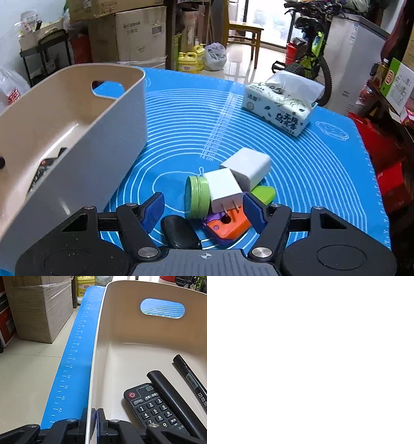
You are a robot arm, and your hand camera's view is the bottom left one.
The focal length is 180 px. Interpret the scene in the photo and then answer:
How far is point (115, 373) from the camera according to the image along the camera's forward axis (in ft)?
0.898

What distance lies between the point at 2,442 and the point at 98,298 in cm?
44.3

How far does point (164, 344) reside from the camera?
1.061ft

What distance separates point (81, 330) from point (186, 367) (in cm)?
20.9

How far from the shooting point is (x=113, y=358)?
295mm

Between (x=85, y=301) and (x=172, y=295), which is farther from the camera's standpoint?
(x=85, y=301)

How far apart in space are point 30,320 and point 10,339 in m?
0.214

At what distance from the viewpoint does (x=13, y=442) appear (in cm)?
7.1

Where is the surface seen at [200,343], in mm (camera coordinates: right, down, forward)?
(181, -33, 300)

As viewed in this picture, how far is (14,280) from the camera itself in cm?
75.9

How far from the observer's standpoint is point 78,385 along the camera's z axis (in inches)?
10.28

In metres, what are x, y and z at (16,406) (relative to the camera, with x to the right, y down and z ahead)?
(-0.389, 0.207, 0.719)

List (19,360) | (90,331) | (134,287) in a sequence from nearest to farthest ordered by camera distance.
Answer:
1. (134,287)
2. (90,331)
3. (19,360)

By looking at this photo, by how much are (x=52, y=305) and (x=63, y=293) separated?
14.6 centimetres

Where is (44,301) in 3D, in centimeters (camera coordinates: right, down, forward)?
(-29.0, -29.3, 83.5)

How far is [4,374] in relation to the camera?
0.844m

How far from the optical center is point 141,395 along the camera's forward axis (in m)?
0.228

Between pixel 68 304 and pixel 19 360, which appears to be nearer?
pixel 19 360

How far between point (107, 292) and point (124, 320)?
77 mm

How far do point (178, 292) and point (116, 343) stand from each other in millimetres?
142

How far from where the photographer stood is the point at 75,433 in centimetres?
8.9

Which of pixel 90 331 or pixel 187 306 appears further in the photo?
pixel 90 331

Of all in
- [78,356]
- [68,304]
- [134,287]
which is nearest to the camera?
[134,287]
